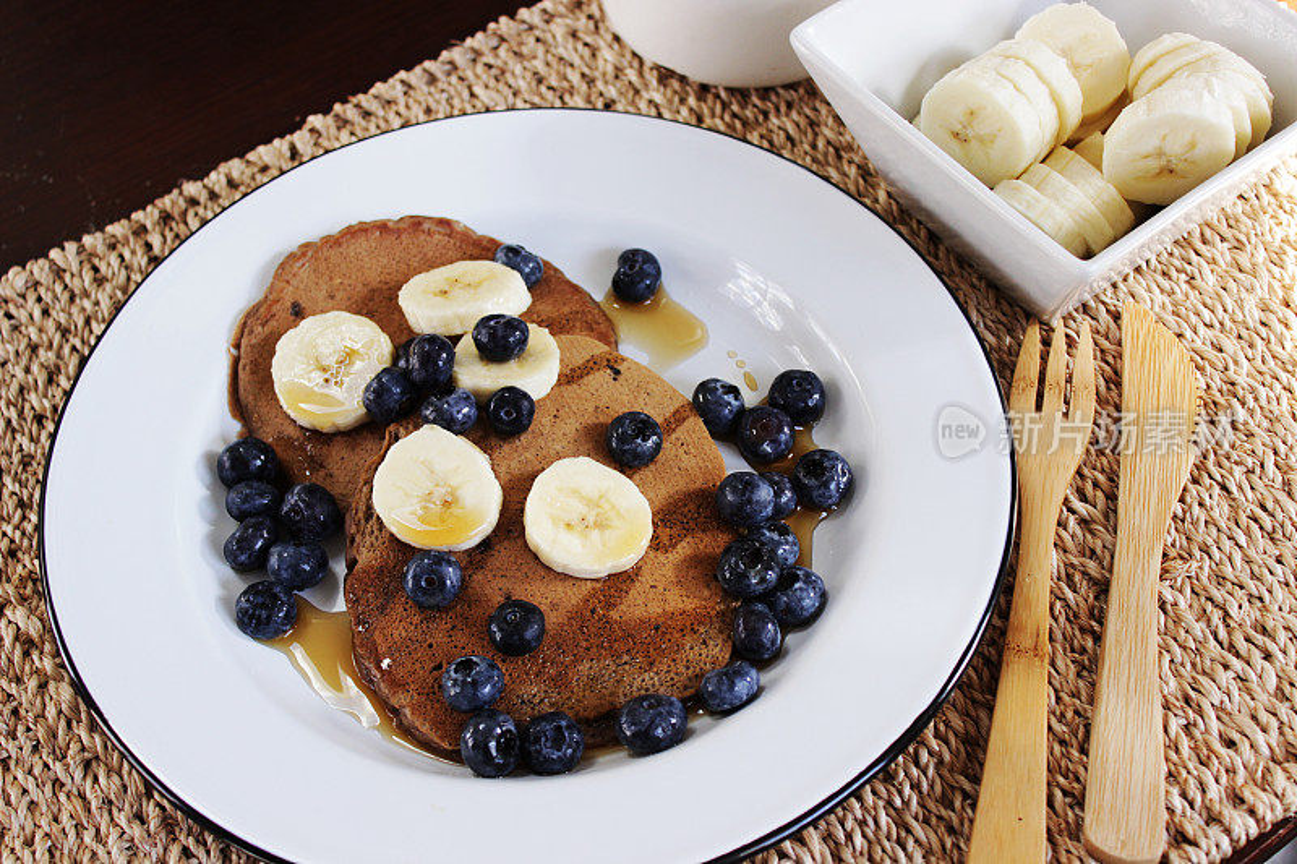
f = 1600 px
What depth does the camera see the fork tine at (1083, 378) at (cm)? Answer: 40.1 centimeters
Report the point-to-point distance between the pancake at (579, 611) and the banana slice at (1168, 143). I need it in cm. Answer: 18.4 centimeters
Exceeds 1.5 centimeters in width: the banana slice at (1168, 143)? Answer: yes
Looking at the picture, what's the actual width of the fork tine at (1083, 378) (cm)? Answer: 0.5 centimeters
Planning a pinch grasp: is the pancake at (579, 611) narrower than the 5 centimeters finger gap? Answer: no
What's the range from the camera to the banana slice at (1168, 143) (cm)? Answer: 39.4 centimeters
